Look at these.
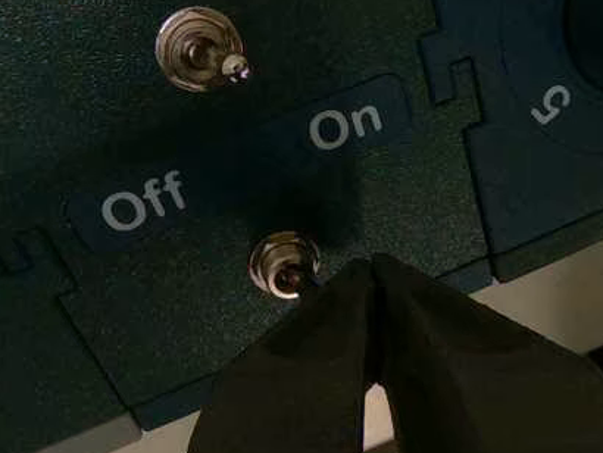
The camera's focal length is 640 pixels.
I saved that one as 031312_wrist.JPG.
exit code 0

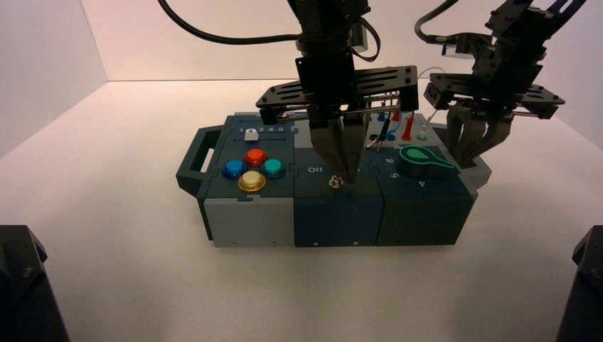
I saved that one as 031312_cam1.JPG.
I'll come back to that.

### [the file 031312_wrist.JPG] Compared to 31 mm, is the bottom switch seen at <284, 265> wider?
No

